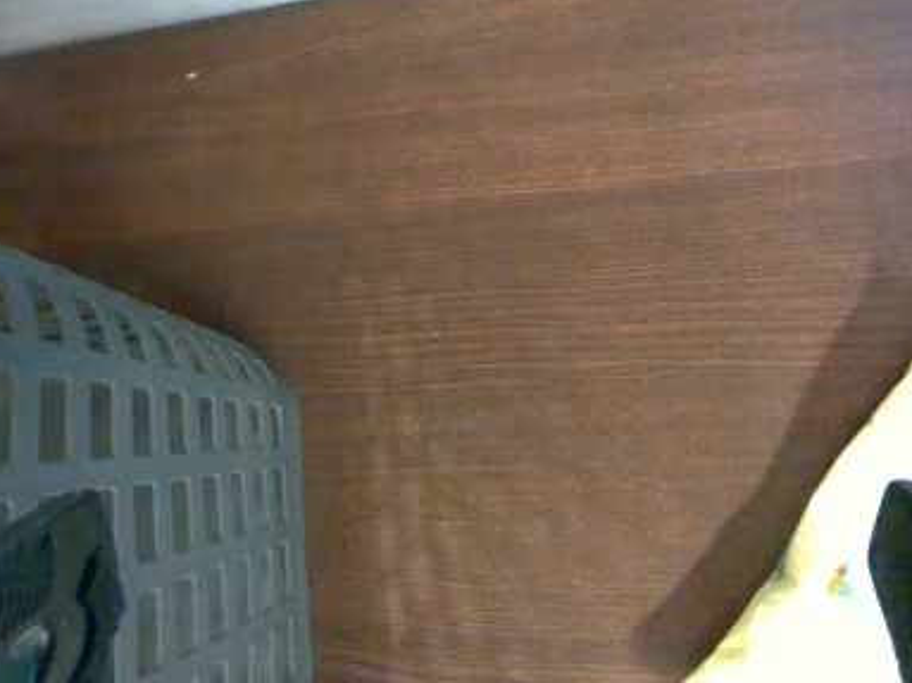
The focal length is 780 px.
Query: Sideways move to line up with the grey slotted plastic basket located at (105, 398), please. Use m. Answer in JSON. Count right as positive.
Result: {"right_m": -0.145}
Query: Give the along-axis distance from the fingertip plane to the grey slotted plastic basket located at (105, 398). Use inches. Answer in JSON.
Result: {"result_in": 6.3}
